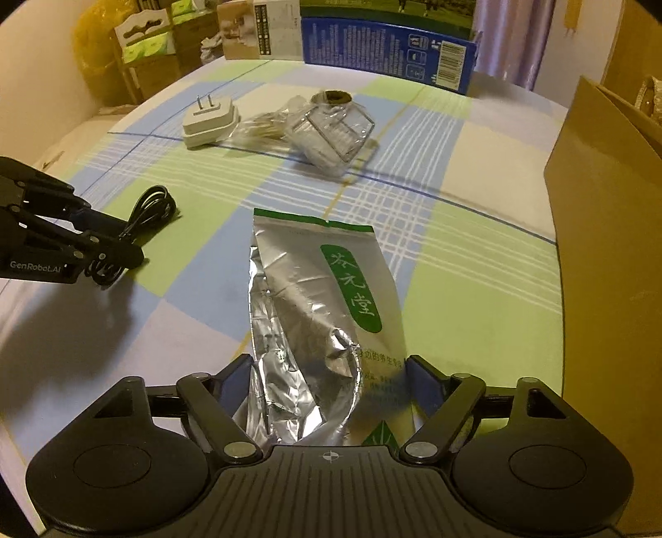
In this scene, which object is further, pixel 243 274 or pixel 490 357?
pixel 243 274

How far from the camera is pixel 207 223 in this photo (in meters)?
0.227

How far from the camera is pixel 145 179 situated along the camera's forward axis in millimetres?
268

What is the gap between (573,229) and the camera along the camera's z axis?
0.181 m

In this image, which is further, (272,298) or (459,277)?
(459,277)

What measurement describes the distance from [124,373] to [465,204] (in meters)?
0.280

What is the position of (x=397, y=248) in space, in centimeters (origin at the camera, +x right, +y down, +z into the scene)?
(4.7, -2.6, 20.9)

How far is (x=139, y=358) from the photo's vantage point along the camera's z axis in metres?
0.163

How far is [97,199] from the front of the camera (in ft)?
0.842

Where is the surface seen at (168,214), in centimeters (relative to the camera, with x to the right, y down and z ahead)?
(-13.2, -5.8, 22.5)

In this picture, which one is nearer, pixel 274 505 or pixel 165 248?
pixel 274 505

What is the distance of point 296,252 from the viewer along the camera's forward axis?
14.3cm

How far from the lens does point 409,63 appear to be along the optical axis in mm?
367

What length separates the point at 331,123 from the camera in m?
0.235

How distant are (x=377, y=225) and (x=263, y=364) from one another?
0.140m

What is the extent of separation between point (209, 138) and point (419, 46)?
323mm

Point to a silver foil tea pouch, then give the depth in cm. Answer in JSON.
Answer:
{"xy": [315, 315], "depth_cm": 12.4}

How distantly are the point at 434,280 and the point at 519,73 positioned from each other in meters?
1.364
